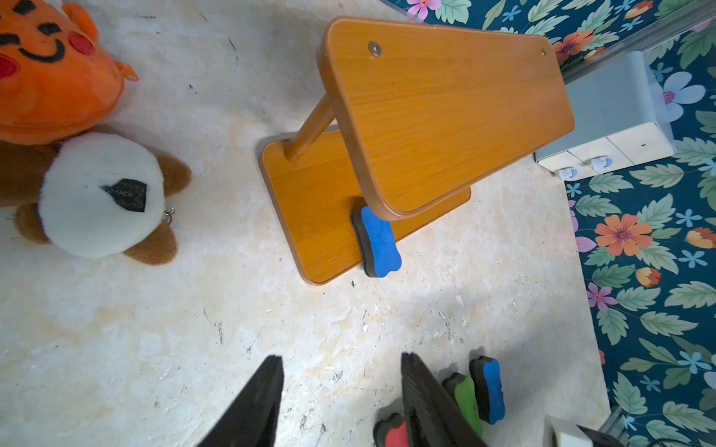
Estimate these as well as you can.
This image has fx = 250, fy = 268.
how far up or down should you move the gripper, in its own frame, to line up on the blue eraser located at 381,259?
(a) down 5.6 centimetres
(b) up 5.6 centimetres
(a) down 5.6 centimetres

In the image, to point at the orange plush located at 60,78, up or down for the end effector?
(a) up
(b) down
(a) up

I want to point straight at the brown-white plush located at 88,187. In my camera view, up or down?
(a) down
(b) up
(b) up

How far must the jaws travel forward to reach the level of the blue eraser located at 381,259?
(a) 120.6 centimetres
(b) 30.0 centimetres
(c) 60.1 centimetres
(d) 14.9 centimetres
(d) 14.9 centimetres

